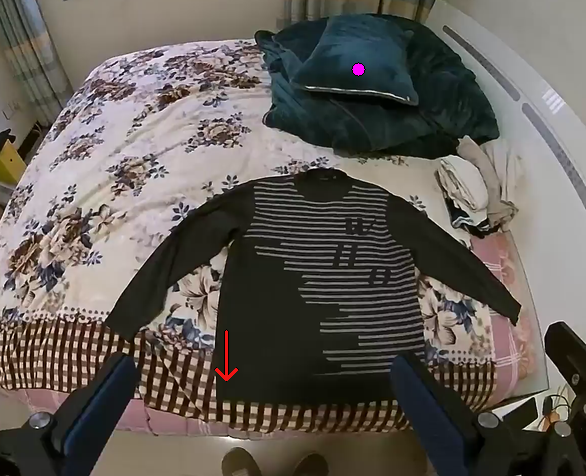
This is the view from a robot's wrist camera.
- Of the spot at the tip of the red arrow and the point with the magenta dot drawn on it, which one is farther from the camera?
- the point with the magenta dot drawn on it
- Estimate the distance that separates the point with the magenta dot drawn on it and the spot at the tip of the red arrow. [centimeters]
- about 101.8 cm
